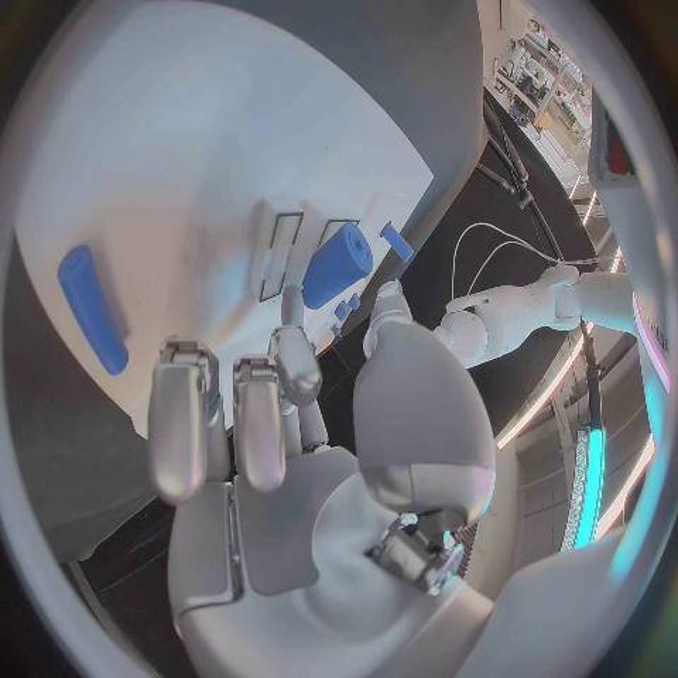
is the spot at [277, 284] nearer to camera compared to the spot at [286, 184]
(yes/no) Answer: no
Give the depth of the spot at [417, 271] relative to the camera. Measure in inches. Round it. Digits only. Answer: 27
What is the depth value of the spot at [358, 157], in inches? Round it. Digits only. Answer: 4
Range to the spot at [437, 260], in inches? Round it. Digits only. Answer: 25
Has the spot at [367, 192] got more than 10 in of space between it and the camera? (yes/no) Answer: no
